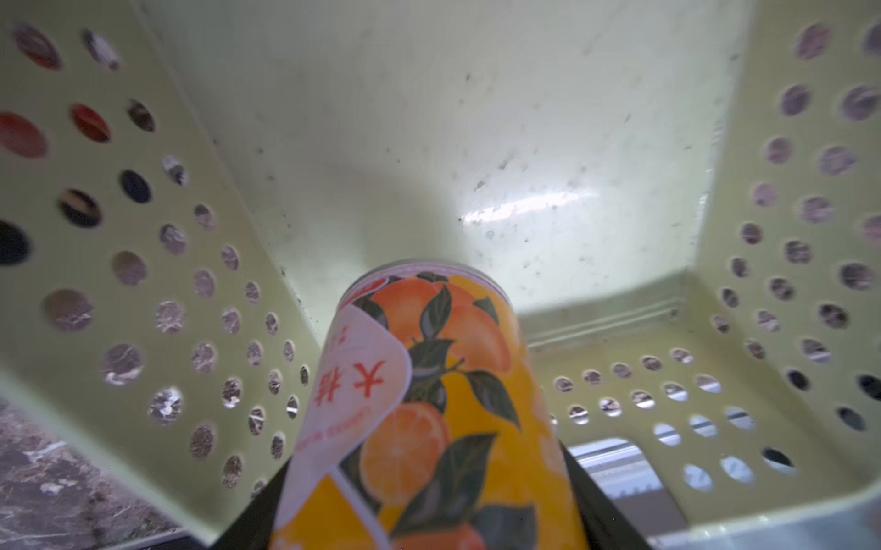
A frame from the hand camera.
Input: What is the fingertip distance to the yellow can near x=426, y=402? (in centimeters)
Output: 4.1 cm
